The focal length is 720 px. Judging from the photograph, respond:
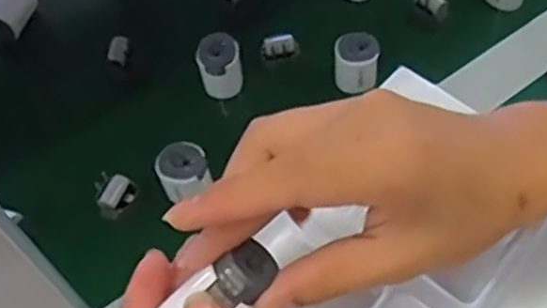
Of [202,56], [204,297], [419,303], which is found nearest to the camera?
[204,297]

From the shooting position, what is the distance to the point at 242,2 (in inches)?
21.93

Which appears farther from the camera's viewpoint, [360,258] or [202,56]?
[202,56]

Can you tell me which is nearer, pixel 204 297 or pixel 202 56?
pixel 204 297

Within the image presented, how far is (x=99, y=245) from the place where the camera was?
535mm

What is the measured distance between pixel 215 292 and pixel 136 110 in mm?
300

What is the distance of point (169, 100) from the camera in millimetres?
569

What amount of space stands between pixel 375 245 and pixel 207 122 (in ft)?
0.917

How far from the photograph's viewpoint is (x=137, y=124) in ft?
1.874

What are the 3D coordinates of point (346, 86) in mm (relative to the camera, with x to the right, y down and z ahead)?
(54, -49, 528)

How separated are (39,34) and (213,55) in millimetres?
170

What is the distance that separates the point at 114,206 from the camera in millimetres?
478

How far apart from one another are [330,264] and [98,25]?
0.363 m

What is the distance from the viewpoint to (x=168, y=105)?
0.568 metres

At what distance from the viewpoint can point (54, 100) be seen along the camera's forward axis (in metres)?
0.583

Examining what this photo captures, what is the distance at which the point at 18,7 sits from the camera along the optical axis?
557mm

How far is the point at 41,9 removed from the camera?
23.01 inches

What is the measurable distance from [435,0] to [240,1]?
0.150 meters

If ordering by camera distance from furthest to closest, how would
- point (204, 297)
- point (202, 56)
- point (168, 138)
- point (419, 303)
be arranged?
point (168, 138) > point (202, 56) > point (419, 303) > point (204, 297)

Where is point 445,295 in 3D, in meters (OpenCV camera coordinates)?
(0.100, 0.082, 0.417)

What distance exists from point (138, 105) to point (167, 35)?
0.060 m

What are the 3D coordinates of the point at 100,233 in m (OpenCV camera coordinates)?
(-0.124, 0.057, 0.540)
